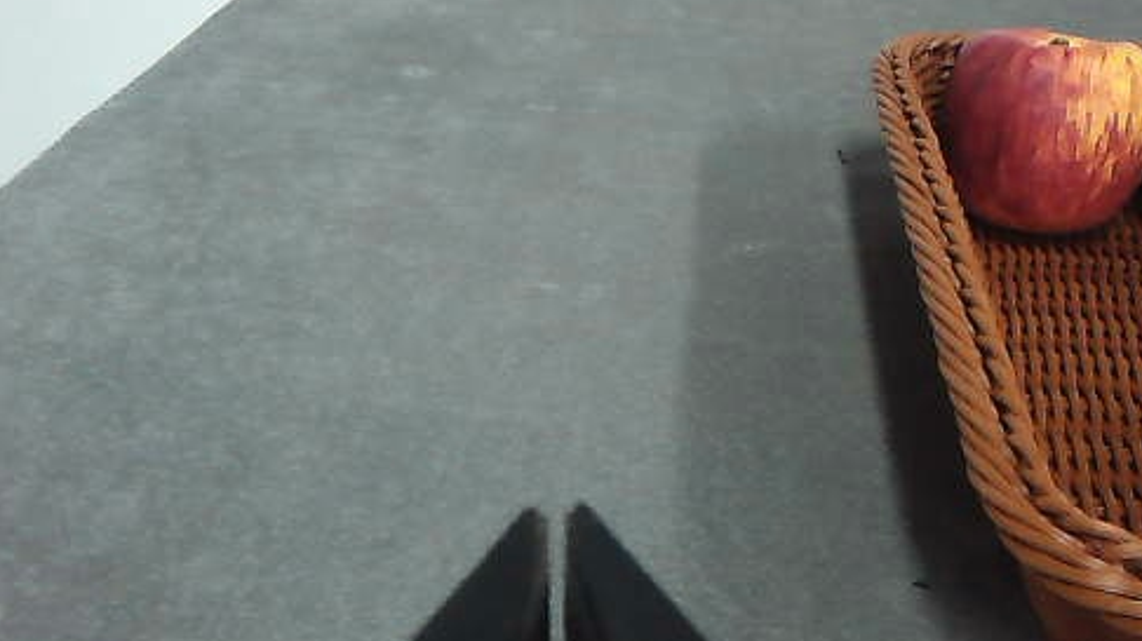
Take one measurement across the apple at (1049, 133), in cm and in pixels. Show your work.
True size ≈ 6.9 cm
Opposite edges: (1049, 31), (1049, 231)
Apparent size = 231 − 31 = 200 px
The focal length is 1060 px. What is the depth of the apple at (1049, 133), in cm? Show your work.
Distance from the camera = focal length × true size ÷ apparent size = 1060 × 6.9 ÷ 200 = 36.6 cm
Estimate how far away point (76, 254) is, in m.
0.388
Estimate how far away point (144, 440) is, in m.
0.304
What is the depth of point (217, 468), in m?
0.296
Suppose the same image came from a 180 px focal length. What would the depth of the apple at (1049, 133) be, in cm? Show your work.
Distance from the camera = focal length × true size ÷ apparent size = 180 × 6.9 ÷ 200 = 6.2 cm
